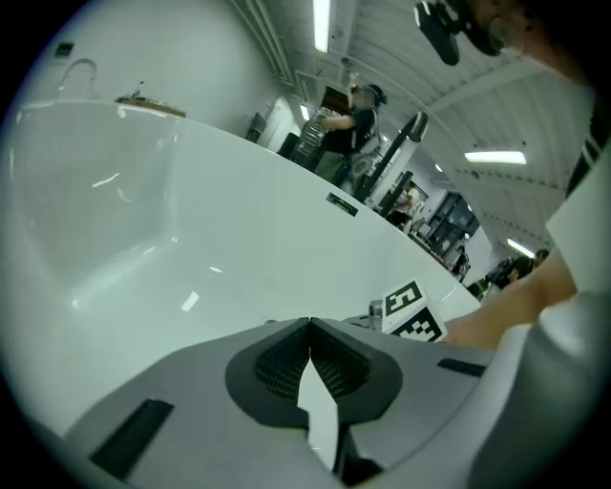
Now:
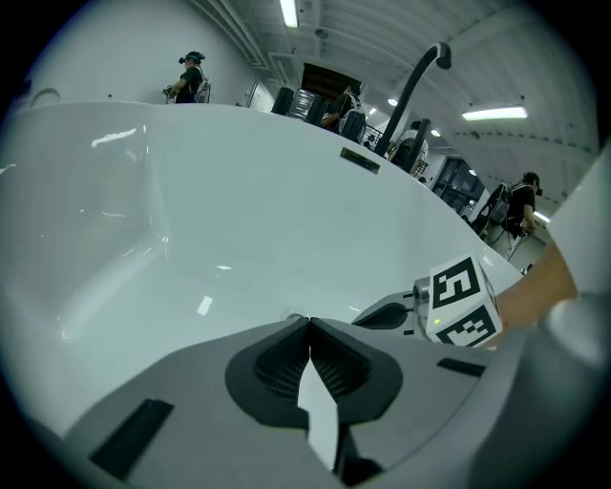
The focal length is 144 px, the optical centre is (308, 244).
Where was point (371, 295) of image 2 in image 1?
[338, 316]
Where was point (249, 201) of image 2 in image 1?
[247, 222]
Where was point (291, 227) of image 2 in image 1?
[278, 249]
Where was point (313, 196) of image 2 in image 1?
[299, 227]
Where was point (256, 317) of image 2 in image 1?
[237, 318]
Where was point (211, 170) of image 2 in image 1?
[220, 191]
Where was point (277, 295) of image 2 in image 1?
[257, 302]
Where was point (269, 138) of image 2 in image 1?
[271, 175]
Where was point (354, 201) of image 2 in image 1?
[332, 237]
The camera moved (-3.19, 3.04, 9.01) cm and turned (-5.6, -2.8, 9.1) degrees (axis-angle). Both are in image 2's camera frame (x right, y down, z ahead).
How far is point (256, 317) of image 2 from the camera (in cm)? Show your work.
Same point in image 1: (237, 318)
Lens distortion: too large to triangulate
Estimated depth ~ 39.1 cm
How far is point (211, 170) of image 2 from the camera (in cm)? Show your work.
Same point in image 1: (220, 191)
Lens distortion: too large to triangulate
Estimated depth ~ 31.8 cm
